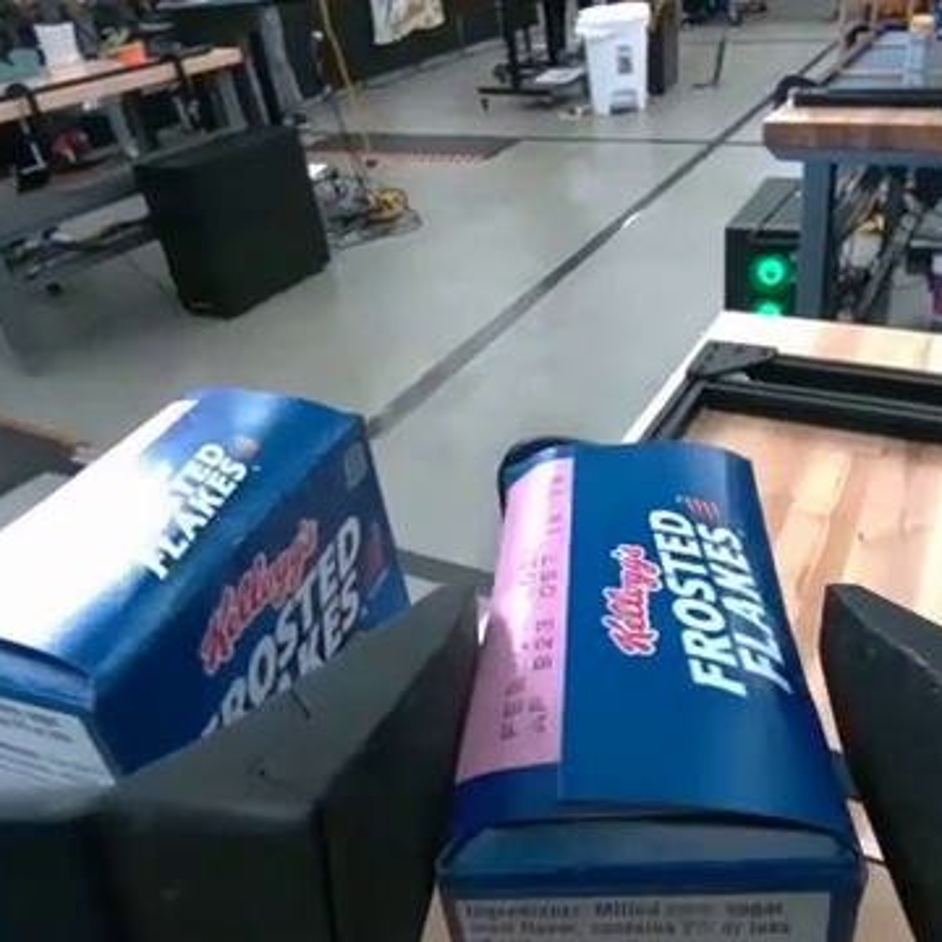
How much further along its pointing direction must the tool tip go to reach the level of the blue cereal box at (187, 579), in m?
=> 0.015 m
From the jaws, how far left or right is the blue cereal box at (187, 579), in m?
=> left: 0.069 m
